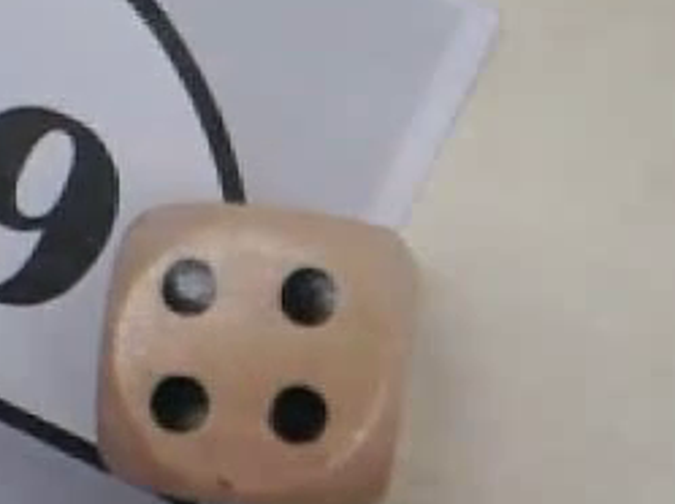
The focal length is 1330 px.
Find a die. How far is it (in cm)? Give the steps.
Position in the image: (258, 323)
Edges: (104, 337), (405, 376)
Size in pixels = √((405 - 104)² + (376 - 337)²) = 304 px
Actual size ≈ 2.9 cm
Distance = focal length · actual size / size in pixels = 1330 · 2.9 / 304 = 12.7 cm
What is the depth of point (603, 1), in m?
0.151
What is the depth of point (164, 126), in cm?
15.5
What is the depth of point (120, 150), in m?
0.156
